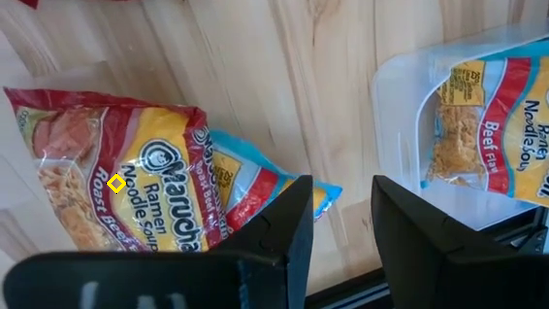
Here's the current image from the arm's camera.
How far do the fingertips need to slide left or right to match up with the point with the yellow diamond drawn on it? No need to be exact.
13 cm to the left
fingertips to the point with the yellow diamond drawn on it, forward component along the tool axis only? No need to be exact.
about 8 cm
